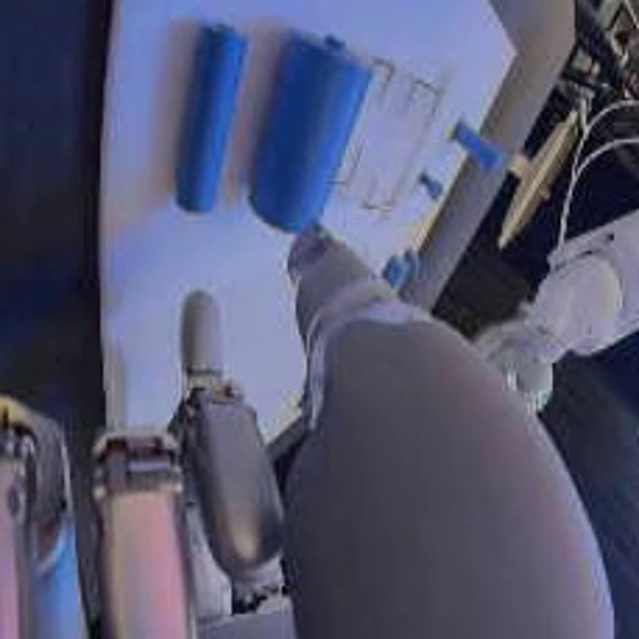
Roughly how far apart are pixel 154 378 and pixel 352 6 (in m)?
0.166

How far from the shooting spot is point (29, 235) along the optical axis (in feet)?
0.304

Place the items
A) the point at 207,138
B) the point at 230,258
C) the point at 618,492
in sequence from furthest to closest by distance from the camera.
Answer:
1. the point at 618,492
2. the point at 230,258
3. the point at 207,138

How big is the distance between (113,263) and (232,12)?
80 mm

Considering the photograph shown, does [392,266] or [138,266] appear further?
[392,266]

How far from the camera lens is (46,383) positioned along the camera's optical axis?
0.124 metres

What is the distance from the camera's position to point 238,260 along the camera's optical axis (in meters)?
0.184

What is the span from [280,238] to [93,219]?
105 mm

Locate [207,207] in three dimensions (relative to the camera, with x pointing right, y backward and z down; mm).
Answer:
(-38, -127, -32)

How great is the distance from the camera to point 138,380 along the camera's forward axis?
0.167m

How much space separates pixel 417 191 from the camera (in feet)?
1.026

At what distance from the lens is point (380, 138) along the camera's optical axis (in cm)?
19.9

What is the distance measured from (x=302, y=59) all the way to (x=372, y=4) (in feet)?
0.202

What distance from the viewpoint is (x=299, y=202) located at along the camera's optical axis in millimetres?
144

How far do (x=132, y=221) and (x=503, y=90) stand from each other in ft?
1.352

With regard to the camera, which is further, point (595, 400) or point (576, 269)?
point (595, 400)

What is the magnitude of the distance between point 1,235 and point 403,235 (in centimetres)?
31.8

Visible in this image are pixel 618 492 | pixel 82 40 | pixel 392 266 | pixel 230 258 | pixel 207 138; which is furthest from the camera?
pixel 618 492

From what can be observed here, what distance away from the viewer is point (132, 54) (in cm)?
9.0

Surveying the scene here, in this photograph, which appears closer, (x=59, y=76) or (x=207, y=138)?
(x=59, y=76)

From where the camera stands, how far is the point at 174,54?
0.329 ft

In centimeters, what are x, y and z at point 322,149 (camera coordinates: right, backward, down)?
(0.1, -13.3, -5.0)

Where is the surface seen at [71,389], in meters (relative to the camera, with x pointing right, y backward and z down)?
(-0.106, -0.137, 0.021)
